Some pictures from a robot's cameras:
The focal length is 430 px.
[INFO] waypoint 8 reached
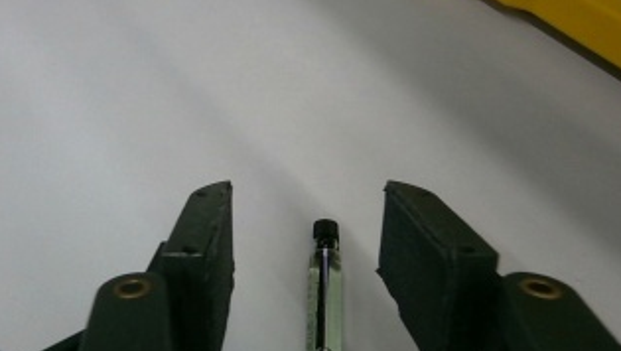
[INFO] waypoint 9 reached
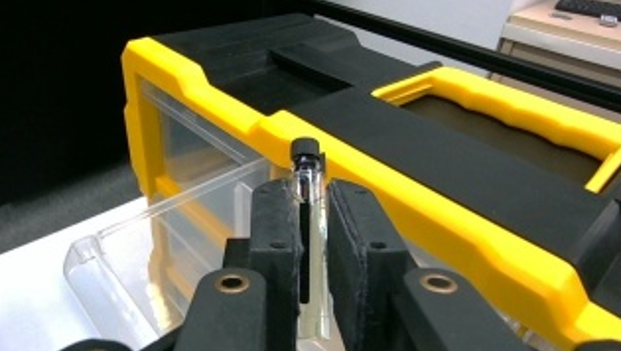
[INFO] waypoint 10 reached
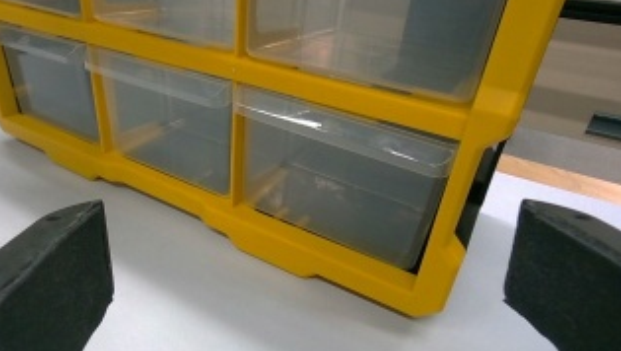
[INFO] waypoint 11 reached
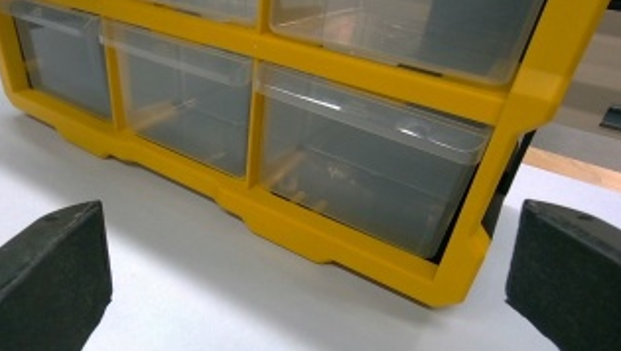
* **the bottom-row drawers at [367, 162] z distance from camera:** 22.9 centimeters
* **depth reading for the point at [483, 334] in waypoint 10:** 23.5 centimeters
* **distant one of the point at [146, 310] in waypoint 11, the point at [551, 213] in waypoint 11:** the point at [146, 310] in waypoint 11
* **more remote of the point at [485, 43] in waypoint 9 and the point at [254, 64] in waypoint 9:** the point at [485, 43] in waypoint 9
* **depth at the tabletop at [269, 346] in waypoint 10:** 21.2 centimeters
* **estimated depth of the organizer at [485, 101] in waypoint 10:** 17.6 centimeters
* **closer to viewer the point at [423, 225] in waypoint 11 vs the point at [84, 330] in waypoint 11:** the point at [84, 330] in waypoint 11
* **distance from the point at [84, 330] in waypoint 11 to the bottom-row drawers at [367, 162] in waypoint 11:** 17.3 centimeters
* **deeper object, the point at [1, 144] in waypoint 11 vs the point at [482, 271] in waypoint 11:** the point at [1, 144] in waypoint 11
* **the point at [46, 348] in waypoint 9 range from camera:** 40.8 centimeters
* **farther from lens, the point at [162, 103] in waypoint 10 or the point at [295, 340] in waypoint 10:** the point at [162, 103] in waypoint 10
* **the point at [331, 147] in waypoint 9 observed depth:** 17.6 centimeters
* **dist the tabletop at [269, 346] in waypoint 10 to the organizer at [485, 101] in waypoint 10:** 15.0 centimeters
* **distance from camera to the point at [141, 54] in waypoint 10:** 25.3 centimeters
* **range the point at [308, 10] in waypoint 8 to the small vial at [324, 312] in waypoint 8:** 13.1 centimeters
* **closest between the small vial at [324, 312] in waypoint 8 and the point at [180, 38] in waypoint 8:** the small vial at [324, 312] in waypoint 8
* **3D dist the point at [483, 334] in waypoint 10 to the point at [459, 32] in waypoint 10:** 15.6 centimeters
